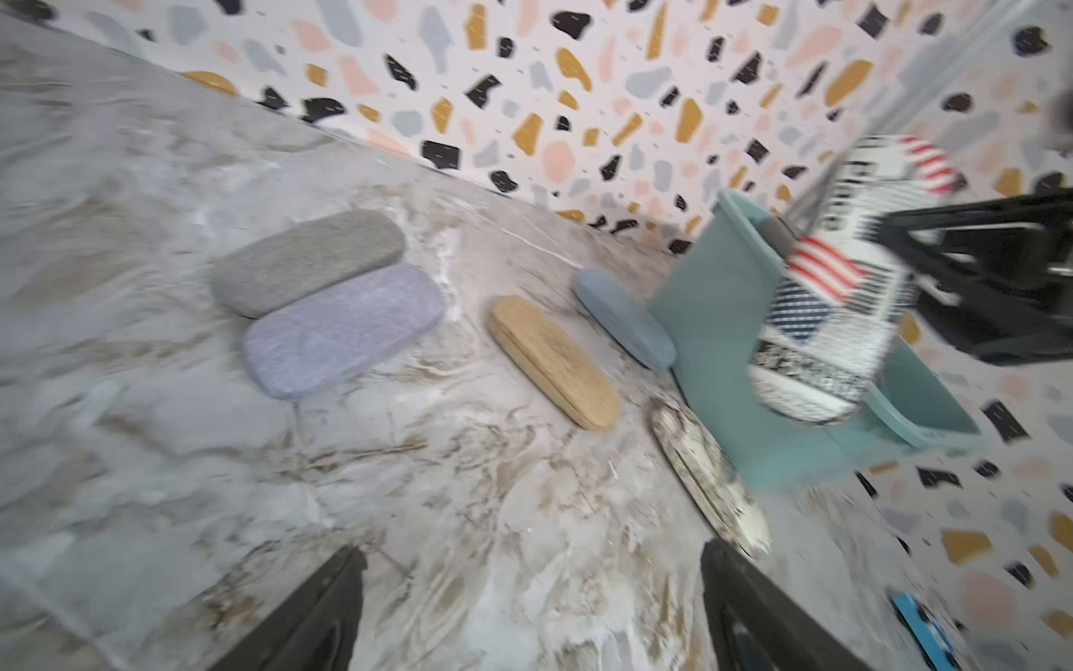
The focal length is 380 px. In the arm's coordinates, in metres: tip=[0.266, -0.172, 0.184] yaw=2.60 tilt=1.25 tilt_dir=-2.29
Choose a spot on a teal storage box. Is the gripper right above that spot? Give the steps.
Teal storage box: at (710, 306)
Going straight down, the gripper lands at: (384, 647)
Error right in the picture ~ 0.283 m
Error up in the picture ~ 0.310 m
Picture right, in the arm's axes = (cos(yaw), sin(yaw)) = (cos(2.60), sin(2.60)) = (-0.857, 0.516)
Picture up, in the arm's axes = (-sin(yaw), cos(yaw)) = (-0.516, -0.857)
Move = error right * picture right + error up * picture up = 0.283 * (-0.857, 0.516) + 0.310 * (-0.516, -0.857) = (-0.402, -0.120) m
New position = tip + move = (0.266, -0.172) + (-0.402, -0.120) = (-0.136, -0.292) m
Length of the move = sqrt((-0.402)**2 + (-0.120)**2) = 0.420 m
Lined up (within 0.02 m)? 0.420 >= 0.02, so no
